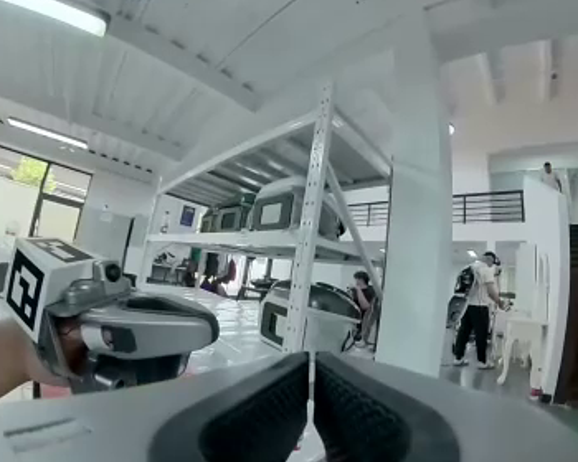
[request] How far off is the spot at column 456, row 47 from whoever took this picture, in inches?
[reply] 38.6
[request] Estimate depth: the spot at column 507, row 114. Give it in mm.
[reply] 4406
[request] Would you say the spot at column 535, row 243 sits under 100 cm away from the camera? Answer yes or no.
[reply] No
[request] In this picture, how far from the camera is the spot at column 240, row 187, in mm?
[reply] 1573
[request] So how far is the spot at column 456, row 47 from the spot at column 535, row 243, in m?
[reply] 3.719
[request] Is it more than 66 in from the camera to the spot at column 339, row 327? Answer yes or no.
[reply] No
